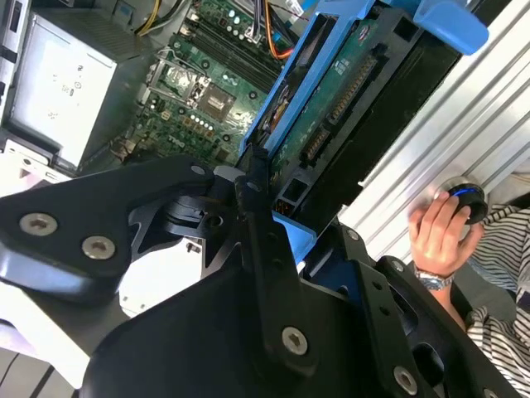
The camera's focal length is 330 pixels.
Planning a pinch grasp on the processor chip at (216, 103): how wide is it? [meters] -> 0.04 meters.
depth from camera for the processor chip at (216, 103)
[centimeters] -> 46 centimeters.
